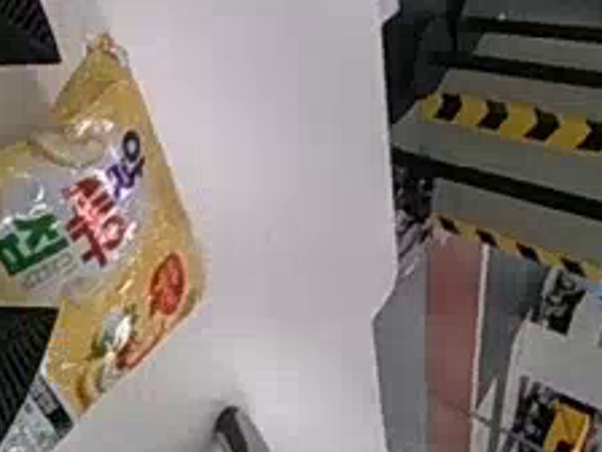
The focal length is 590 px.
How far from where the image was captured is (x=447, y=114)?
2.477m

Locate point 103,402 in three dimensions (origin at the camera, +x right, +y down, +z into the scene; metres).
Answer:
(-0.137, 0.121, 0.400)

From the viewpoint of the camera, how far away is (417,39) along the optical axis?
2.300 metres

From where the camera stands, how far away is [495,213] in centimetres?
264.3

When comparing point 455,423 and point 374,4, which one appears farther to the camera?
point 455,423

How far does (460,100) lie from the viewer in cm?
244.2

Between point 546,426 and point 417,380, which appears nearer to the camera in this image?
point 417,380

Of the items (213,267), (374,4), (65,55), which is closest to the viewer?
(65,55)

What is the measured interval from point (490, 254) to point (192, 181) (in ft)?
13.593

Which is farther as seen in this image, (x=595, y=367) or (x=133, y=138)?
(x=595, y=367)

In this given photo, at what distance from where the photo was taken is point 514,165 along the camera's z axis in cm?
242.8

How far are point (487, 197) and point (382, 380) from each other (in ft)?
3.827

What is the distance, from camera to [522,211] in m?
2.546

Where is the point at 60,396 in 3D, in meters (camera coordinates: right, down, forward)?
(-0.119, 0.085, 0.285)

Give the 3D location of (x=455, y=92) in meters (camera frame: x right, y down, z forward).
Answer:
(0.656, -0.574, 2.526)

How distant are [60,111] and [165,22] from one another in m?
0.106

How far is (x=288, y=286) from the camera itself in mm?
556

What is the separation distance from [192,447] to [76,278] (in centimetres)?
29.5

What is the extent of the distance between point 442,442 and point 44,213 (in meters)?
5.138

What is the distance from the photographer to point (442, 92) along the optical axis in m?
2.519

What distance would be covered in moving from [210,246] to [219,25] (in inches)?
6.43

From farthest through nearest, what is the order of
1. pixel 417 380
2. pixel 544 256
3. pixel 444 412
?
1. pixel 444 412
2. pixel 417 380
3. pixel 544 256

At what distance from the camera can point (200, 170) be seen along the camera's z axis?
40.6 centimetres
